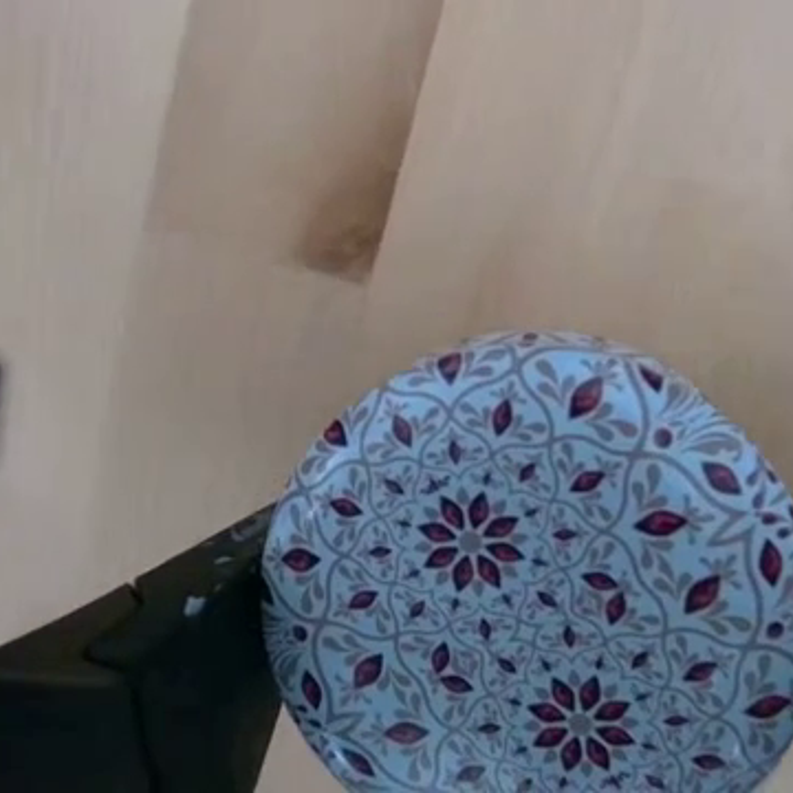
In 3D, how far are the fingertips from the round patterned puck? Answer: about 0.03 m
